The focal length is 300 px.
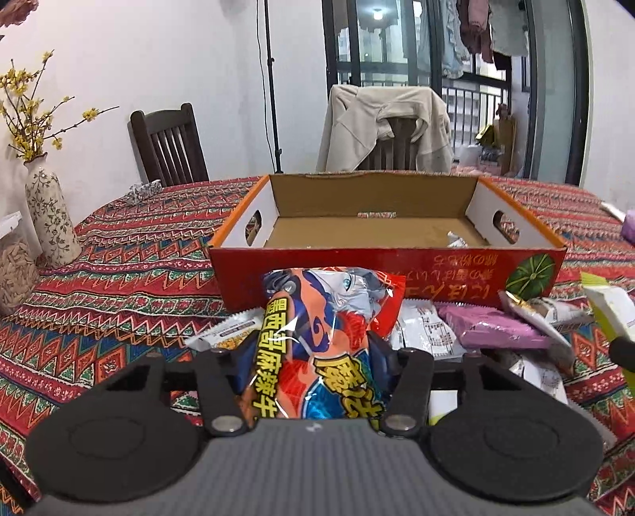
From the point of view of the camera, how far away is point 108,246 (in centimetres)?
42.9

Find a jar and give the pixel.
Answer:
[15,273]

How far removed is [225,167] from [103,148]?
968 millimetres

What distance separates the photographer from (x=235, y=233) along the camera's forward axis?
0.291 metres

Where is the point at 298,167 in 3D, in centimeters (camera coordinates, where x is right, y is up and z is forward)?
(-11.2, 62.2, 184.7)

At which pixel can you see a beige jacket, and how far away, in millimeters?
[385,127], 1103 millimeters

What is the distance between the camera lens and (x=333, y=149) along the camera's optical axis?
3.801 feet

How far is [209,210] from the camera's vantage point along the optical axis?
513 millimetres

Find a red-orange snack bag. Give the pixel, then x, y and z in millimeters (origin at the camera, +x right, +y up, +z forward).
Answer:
[329, 301], at (7, -20, 160)

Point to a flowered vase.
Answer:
(52, 214)

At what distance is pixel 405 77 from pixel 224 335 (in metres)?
2.192

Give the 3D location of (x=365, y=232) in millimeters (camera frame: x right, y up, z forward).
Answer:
(68, 44, 405)

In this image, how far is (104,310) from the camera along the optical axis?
27.9cm

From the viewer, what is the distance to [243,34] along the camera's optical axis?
141.2 centimetres

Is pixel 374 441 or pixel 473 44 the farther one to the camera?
pixel 473 44

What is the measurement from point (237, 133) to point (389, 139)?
1007 millimetres

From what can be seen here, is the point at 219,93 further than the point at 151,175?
Yes

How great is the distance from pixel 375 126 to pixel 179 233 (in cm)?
95.6

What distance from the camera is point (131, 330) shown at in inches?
9.92

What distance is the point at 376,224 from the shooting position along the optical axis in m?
0.426

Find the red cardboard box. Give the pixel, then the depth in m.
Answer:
[380,261], 0.227 m

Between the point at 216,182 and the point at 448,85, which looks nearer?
the point at 216,182
